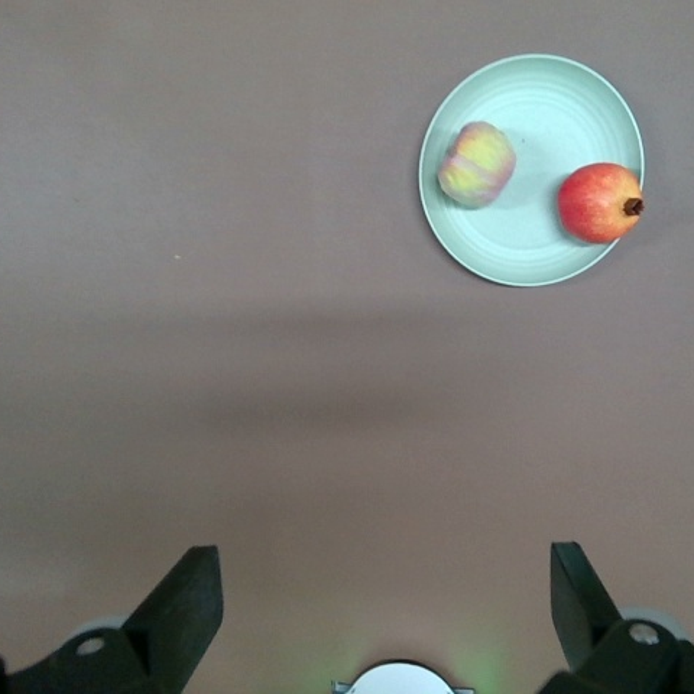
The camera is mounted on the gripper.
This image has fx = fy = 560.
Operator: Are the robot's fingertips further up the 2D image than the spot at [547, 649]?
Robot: yes
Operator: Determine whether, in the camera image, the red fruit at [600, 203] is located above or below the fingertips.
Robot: above
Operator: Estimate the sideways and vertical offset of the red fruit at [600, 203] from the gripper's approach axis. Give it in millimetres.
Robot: 177 to the right, then 152 up
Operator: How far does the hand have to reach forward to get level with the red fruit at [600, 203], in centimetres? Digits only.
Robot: 36.4
